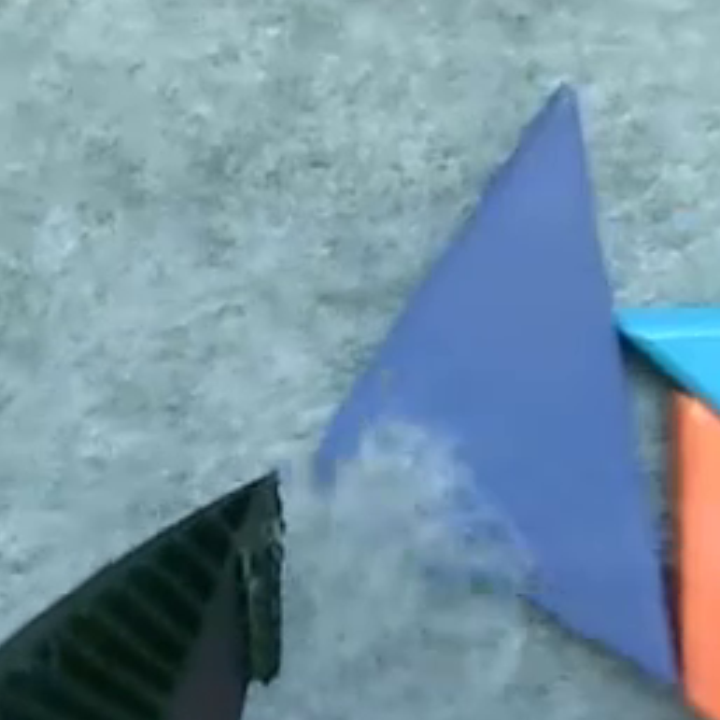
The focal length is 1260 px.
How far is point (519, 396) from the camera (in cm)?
13.4
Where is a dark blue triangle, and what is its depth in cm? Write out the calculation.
Position in the image: (500, 360)
Edge pixels: (325, 438), (625, 382)
Size in the image = sqrt((625 - 325)^2 + (438 - 382)^2) = 305 px
True size: about 3.4 cm
Depth = focal length * true size / size in the image = 1260 * 3.4 / 305 = 14.0 cm
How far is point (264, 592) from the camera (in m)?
0.126
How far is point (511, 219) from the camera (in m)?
0.129
